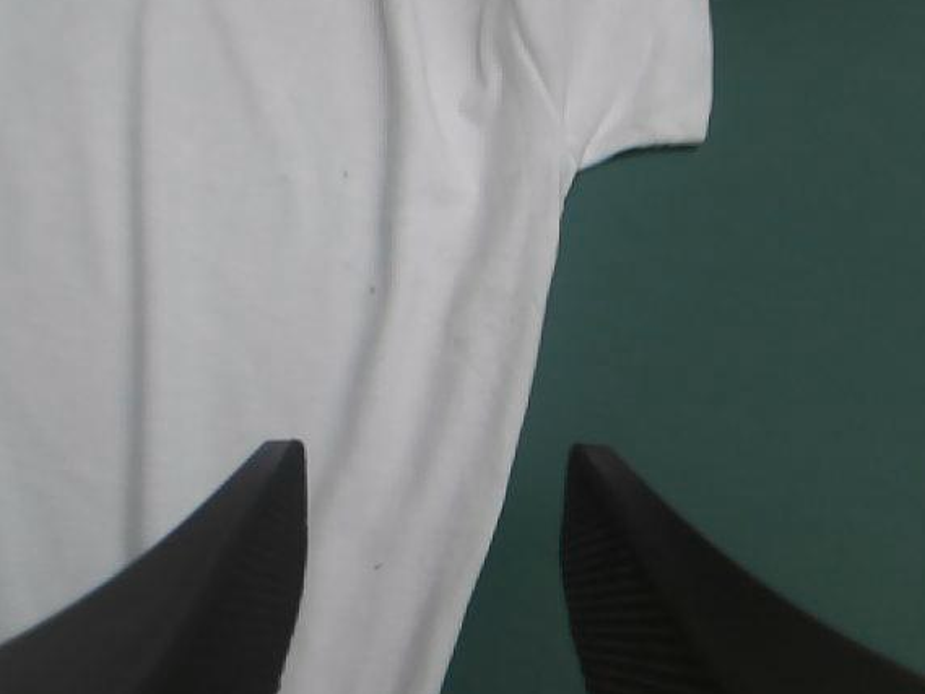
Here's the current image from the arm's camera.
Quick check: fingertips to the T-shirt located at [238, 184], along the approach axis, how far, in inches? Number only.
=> 9.6
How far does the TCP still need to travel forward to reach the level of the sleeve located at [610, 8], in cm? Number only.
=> 29.9
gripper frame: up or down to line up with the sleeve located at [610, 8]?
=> up
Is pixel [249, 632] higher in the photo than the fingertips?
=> no
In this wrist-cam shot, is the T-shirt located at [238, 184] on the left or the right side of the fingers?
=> left
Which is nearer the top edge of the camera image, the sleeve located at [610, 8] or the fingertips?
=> the sleeve located at [610, 8]
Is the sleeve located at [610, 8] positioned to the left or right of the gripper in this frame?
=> right
